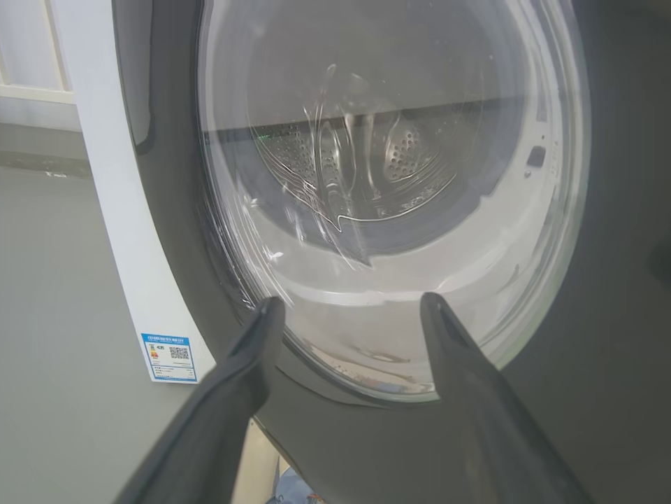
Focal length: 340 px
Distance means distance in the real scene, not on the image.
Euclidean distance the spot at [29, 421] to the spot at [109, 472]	15.6 centimeters
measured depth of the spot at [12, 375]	57.1 centimeters
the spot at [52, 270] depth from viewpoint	78.5 centimeters
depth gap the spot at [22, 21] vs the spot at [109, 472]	46.0 centimeters
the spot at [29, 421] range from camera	51.8 centimeters
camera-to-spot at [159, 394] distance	58.0 centimeters
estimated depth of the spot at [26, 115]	115.0 centimeters
